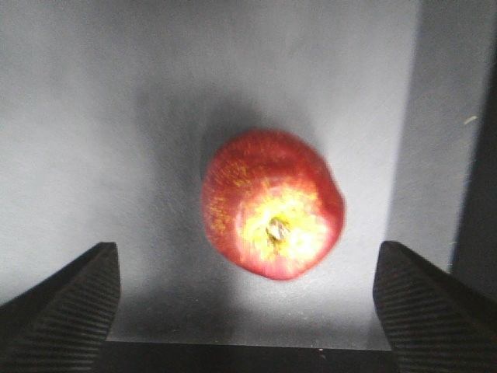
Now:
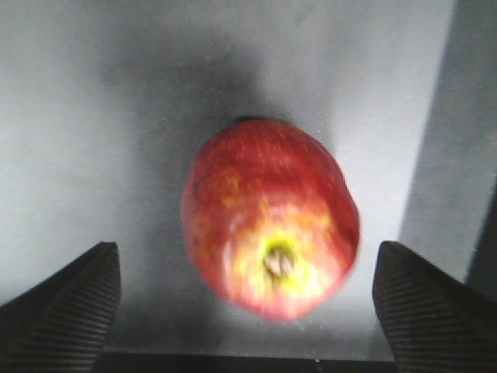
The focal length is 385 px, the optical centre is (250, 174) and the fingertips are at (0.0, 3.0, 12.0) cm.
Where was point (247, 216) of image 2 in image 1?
[253, 194]
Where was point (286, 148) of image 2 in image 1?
[282, 145]
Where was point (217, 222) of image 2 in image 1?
[230, 199]
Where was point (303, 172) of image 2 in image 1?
[296, 162]
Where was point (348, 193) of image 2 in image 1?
[333, 182]
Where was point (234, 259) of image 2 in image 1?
[243, 226]
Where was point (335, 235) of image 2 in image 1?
[322, 208]
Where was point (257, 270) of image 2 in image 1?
[262, 235]
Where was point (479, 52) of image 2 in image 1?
[442, 71]
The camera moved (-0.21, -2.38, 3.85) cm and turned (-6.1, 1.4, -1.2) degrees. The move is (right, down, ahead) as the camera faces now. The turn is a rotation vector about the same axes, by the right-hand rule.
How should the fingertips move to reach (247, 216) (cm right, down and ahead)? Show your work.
Match in image 1: (253, 194)
Lens distortion: small
Without the rotation = (253, 194) rotated by (6.1, -1.4, 1.2) degrees = (244, 153)
Parallax in y = 153 - 216 = -63 px
Pixels from centre = 153 - 174 = -21 px
Depth = (focal length × move down - pixels from centre × move ahead) / parallax = (385 × (-2.38) - (-21) × 3.85) / (-63) = (-916.3 - (-80.85)) / (-63) = -835.45 / (-63) = 13.3 cm
Right of the camera = (x - centre x) × depth / focal length = (247 - 250) × 13.3 / 385 = -0.1 cm
Down from the camera = (y - centre y) × depth / focal length = (216 - 174) × 13.3 / 385 = 1.5 cm
From the fingertips = (right, down, depth) - fingertips = (-0.1, 1.5, 13.3) - (0.0, 3.0, 12.0) = (-0.1, -1.5, 1.3) cm
If I closed now, would that point be between the fingertips? no
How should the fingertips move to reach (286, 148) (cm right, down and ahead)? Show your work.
Match in image 1: (282, 145)
Lens distortion: small
Without the rotation = (282, 145) rotated by (6.1, -1.4, 1.2) degrees = (274, 104)
Parallax in y = 104 - 148 = -44 px
Pixels from centre = 104 - 174 = -70 px
Depth = (focal length × move down - pixels from centre × move ahead) / parallax = (385 × (-2.38) - (-70) × 3.85) / (-44) = (-916.3 - (-269.5)) / (-44) = -646.8 / (-44) = 14.7 cm
Right of the camera = (x - centre x) × depth / focal length = (286 - 250) × 14.7 / 385 = 1.4 cm
Down from the camera = (y - centre y) × depth / focal length = (148 - 174) × 14.7 / 385 = -1.0 cm
From the fingertips = (right, down, depth) - fingertips = (1.4, -1.0, 14.7) - (0.0, 3.0, 12.0) = (1.4, -4.0, 2.7) cm
If I closed now, would that point be between the fingertips? no
